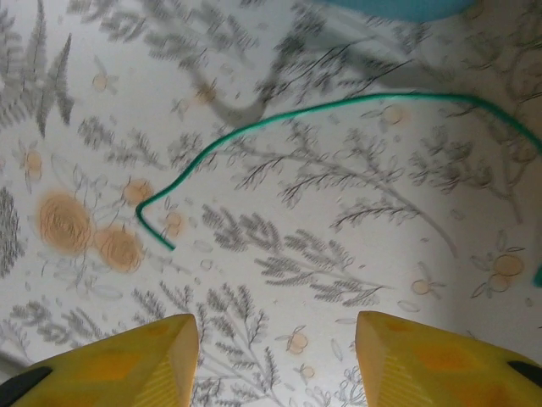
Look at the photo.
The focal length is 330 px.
**Question:** Camera-to-pixel 357,77 range?
**Answer:** 6.3 inches.

**Question:** Which is more close to camera, pixel 492,89 or pixel 118,385?
**Answer:** Pixel 118,385.

**Question:** Can you tell if pixel 287,309 is closer to the camera than pixel 442,103?
**Answer:** No.

**Question:** I want to know how far pixel 478,40 is from the camera.
**Answer:** 5.8 inches.

